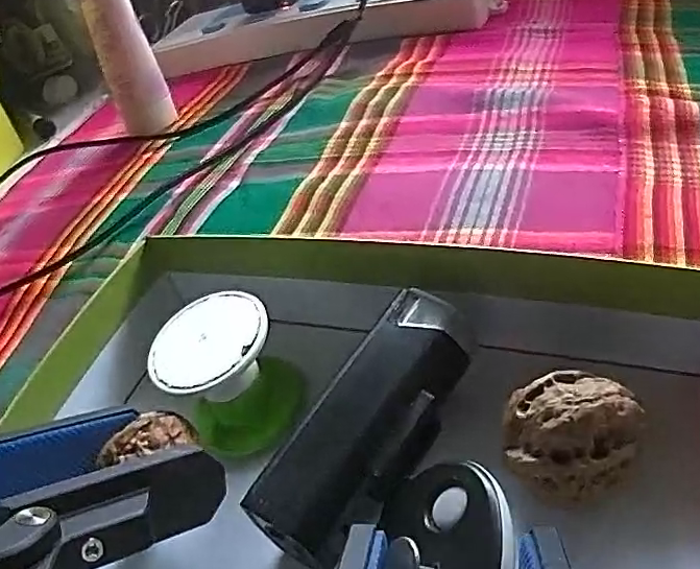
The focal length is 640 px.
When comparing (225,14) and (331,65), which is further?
(225,14)

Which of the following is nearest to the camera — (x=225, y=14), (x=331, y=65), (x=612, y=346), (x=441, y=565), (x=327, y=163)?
(x=441, y=565)

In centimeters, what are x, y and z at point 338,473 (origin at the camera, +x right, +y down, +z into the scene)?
(-0.3, 3.8, 12.7)

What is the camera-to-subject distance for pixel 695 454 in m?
0.13

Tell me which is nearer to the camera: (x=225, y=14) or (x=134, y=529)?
(x=134, y=529)

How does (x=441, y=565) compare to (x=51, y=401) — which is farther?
(x=51, y=401)

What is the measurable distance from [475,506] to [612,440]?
0.108 ft

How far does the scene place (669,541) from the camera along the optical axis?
0.12 metres

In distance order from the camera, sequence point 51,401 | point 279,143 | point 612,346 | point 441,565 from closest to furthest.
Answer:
point 441,565
point 612,346
point 51,401
point 279,143

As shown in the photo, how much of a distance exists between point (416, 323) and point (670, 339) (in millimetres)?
61

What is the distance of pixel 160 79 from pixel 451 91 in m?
0.18

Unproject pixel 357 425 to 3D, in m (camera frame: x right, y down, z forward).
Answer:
(0.001, 0.029, 0.132)

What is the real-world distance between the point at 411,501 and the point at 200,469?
4.7cm

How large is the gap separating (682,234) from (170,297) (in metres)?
0.17

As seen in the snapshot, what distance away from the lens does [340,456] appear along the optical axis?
5.05 inches

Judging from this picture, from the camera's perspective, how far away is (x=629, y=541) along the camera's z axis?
118 mm

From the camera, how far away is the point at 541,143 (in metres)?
0.24

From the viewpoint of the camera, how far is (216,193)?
285mm

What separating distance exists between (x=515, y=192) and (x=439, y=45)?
16.7cm

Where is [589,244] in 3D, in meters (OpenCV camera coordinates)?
(0.074, -0.014, 0.192)

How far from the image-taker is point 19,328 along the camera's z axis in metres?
0.27

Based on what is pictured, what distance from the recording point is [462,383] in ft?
0.54

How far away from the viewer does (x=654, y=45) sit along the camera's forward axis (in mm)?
296
